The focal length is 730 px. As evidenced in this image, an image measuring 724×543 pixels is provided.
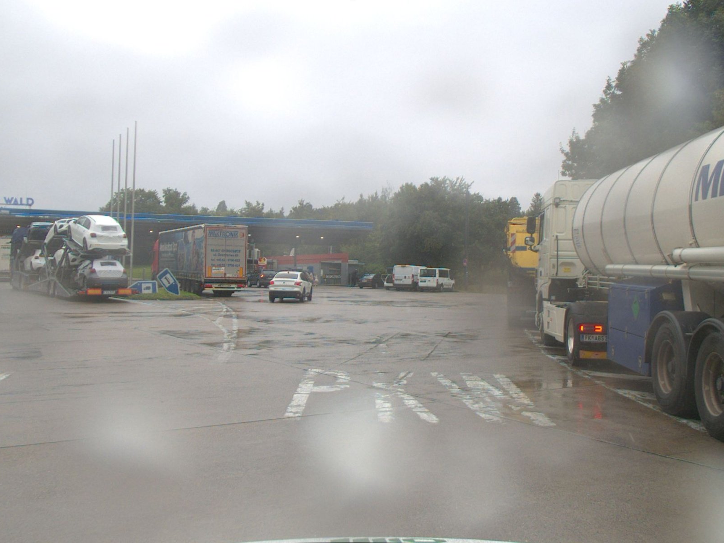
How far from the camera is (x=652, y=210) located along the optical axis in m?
9.58

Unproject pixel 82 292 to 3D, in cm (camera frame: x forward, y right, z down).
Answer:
(3052, -1174, 86)

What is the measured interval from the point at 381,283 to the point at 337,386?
5829cm

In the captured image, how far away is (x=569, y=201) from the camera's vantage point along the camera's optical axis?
15666 mm

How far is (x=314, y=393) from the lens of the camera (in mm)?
8948

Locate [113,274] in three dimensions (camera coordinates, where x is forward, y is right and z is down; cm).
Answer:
(3138, -1072, 13)

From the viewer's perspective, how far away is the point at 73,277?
3071 centimetres

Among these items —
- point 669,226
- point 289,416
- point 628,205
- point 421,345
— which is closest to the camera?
point 289,416

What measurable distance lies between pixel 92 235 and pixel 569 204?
22.4 metres

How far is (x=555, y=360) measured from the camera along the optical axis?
41.0 feet

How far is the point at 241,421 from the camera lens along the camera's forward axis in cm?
731

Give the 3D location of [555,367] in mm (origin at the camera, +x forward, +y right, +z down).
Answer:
(12370, 3261, 1543)

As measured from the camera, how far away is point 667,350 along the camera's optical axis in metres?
8.66

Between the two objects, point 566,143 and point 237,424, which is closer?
point 237,424

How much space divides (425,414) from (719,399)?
292cm

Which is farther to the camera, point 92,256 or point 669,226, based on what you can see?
point 92,256

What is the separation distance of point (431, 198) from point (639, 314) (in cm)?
6574

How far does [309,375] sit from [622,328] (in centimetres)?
460

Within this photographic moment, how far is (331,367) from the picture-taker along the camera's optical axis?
11.6 meters

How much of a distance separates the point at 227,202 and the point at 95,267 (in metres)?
12.2

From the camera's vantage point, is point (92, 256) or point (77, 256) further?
point (77, 256)

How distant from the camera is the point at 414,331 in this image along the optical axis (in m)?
18.9

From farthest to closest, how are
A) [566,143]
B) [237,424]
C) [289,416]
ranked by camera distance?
[566,143]
[289,416]
[237,424]
